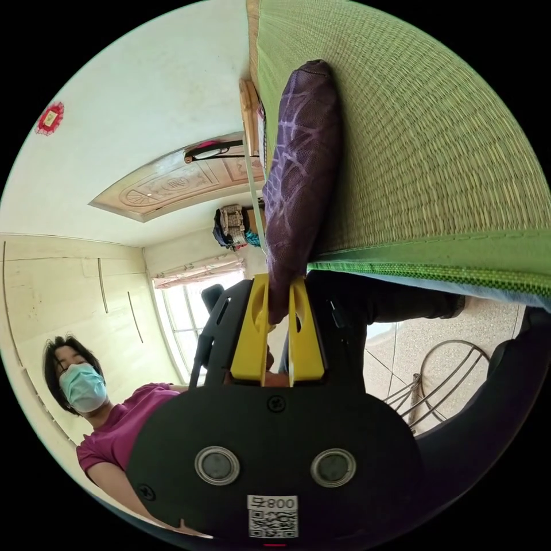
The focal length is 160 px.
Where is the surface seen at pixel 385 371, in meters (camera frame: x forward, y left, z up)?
(0.974, -0.825, -0.704)

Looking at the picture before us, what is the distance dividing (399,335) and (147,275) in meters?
5.059

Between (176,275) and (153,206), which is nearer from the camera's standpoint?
(153,206)

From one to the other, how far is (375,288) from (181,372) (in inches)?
228.25

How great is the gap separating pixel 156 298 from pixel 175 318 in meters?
0.789

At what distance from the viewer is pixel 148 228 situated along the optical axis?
2495 millimetres

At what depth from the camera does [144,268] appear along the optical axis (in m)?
3.474

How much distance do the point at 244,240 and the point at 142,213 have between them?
1956mm

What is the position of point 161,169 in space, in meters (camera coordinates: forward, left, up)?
(1.201, 1.245, 1.181)

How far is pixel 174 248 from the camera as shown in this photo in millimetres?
3437

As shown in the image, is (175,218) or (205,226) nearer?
(175,218)

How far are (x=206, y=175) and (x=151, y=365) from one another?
450.1cm

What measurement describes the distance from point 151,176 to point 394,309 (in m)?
2.301

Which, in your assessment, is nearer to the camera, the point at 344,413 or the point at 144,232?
the point at 344,413

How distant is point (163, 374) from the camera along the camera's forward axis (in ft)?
11.254

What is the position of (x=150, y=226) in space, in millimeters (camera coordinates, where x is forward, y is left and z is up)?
(2443, 2486, 1042)

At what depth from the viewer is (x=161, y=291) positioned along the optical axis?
3.844 meters

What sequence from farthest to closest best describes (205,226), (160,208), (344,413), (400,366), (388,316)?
(205,226), (160,208), (400,366), (388,316), (344,413)

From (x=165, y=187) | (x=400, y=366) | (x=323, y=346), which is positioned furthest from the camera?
(x=165, y=187)

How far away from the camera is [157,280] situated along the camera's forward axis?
345.3 centimetres

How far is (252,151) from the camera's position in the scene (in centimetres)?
84.9

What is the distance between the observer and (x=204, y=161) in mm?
1365

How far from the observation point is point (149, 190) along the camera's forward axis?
4.936 ft
